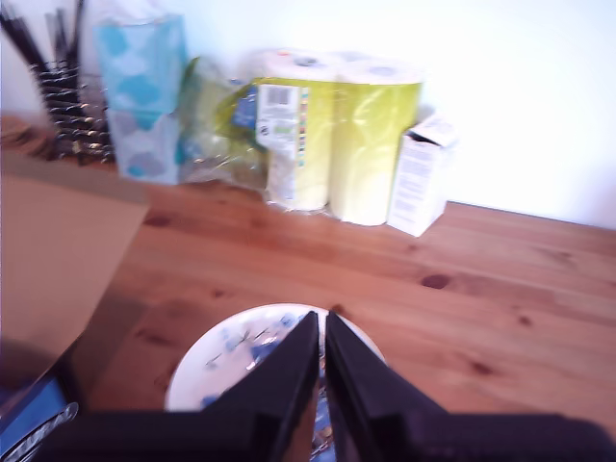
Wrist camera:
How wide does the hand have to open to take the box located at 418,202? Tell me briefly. Close to 7.0 cm.
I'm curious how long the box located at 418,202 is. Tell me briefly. Estimated 17.3 cm.
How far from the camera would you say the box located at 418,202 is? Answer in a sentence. That's 62.1 cm.
